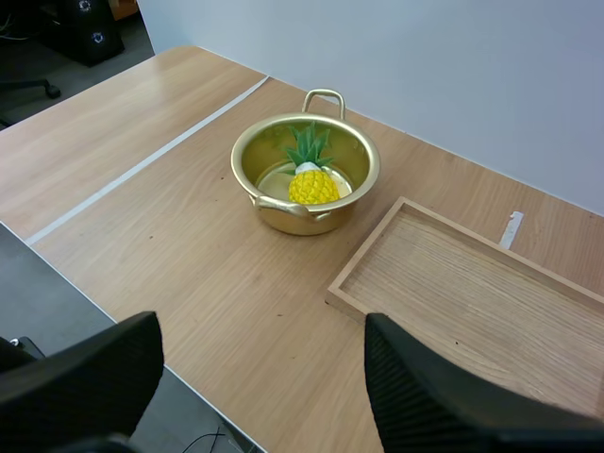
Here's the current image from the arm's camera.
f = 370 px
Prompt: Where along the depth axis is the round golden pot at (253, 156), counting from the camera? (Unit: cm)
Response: The depth is 44.6 cm.

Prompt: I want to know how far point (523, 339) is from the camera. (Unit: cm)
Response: Somewhere near 34.8 cm.

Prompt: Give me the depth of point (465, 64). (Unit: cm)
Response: 43.9 cm or so.

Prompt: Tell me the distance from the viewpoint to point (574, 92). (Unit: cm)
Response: It's 39.3 cm away.

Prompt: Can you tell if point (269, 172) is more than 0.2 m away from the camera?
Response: Yes

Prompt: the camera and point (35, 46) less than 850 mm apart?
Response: No

